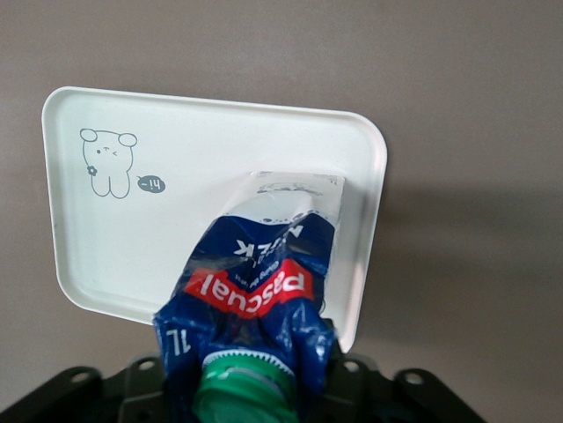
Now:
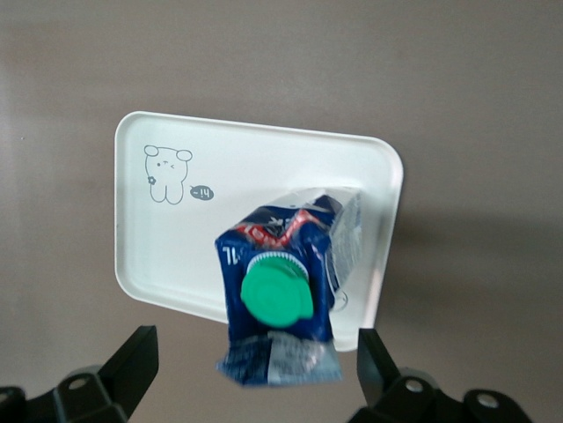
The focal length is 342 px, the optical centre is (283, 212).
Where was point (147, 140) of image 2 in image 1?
[82, 122]
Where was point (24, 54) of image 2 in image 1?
out of view
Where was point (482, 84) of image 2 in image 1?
[482, 42]
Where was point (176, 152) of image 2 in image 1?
[118, 135]
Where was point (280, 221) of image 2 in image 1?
moved
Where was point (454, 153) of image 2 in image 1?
[447, 129]
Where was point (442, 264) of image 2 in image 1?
[434, 261]
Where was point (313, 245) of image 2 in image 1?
moved
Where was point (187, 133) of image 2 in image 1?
[129, 112]
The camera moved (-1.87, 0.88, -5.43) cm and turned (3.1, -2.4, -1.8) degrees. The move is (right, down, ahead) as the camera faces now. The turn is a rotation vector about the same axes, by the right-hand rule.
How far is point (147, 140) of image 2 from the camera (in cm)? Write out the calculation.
Match in image 1: (82, 122)
Lens distortion: small
With the camera's turn undone = (82, 122) rotated by (-3.1, 2.4, 1.8) degrees = (106, 138)
Parallax in x = 106 - 147 = -41 px
Pixels from centre = 106 - 283 = -177 px
Depth = (focal length * move right - pixels from centre * move ahead) / parallax = (342 * (-1.87) - (-177) * (-5.43)) / (-41) = (-639.54 - 961.11) / (-41) = -1600.65 / (-41) = 39.0 cm
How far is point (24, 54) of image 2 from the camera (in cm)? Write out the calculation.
Match in image 1: out of view, so can't triangulate
Estimated depth ≈ 40.5 cm
